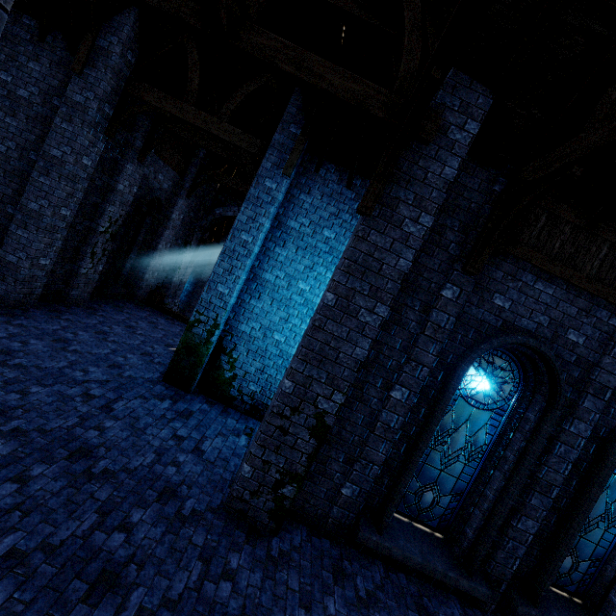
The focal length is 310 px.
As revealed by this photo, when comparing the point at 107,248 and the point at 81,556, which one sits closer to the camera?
the point at 81,556

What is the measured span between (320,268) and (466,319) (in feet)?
13.2

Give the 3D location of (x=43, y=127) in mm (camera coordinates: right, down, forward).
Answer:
(-6990, -4774, 8148)

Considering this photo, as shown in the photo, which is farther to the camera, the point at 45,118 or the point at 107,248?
the point at 107,248

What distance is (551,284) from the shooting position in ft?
17.4

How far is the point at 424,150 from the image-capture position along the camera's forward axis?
4703mm

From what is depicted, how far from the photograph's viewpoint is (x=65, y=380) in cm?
643

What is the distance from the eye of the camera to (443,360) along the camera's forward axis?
5.38 meters

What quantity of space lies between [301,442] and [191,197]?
1323 cm

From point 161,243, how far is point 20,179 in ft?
18.9

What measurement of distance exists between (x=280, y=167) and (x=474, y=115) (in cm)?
459

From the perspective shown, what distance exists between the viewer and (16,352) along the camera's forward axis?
6.52 m

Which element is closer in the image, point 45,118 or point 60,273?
point 45,118

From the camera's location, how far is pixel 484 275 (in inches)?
208

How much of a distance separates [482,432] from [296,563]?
3.97m

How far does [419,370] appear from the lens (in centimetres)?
532

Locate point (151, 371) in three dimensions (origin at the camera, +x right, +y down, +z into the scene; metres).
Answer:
(-4.30, 1.73, 8.47)

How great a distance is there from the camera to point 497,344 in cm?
507

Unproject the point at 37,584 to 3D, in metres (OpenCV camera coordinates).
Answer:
(-2.73, 2.79, 3.11)

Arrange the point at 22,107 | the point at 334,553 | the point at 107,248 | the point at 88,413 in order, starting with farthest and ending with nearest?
1. the point at 107,248
2. the point at 22,107
3. the point at 88,413
4. the point at 334,553

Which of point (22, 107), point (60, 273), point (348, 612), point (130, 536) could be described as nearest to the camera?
point (130, 536)

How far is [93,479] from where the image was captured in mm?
4512

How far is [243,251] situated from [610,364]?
7.79 meters
